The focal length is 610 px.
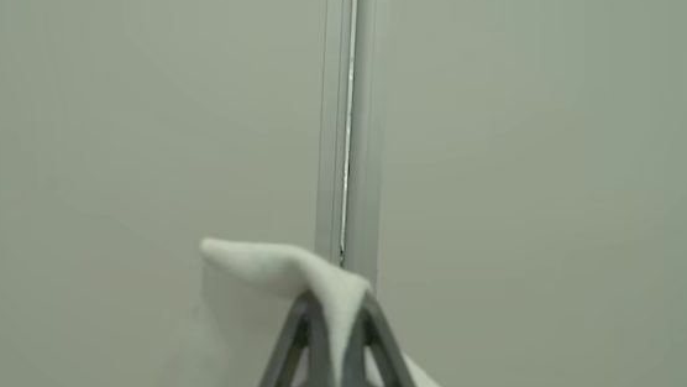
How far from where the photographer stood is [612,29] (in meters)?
0.84

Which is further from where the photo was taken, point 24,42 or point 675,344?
point 675,344

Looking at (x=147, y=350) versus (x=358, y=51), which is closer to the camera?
(x=147, y=350)

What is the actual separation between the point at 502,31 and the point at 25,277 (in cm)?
61.5

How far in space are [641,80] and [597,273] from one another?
278 millimetres

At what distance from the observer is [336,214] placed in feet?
2.26

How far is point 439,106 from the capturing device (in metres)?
0.74

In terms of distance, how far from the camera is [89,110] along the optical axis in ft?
2.02

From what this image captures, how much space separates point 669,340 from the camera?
81.3 centimetres

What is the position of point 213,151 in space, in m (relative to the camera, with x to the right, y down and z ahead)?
(-0.136, -0.043, 0.651)

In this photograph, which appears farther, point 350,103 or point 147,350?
point 350,103

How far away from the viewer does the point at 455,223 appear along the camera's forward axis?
2.384 feet

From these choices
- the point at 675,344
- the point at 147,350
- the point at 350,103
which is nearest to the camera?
the point at 147,350

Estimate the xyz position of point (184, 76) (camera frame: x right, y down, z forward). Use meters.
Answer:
(-0.164, -0.121, 0.652)

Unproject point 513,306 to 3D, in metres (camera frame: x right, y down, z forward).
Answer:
(0.214, 0.140, 0.739)

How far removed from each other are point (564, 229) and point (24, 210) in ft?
2.05

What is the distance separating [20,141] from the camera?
58.9 centimetres

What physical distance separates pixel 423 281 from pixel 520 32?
0.34 metres

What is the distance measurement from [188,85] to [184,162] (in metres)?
0.08

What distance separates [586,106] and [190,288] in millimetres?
557

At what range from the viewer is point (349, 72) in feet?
2.35

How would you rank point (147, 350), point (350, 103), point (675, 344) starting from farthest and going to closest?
1. point (675, 344)
2. point (350, 103)
3. point (147, 350)

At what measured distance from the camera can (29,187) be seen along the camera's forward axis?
58.6 centimetres
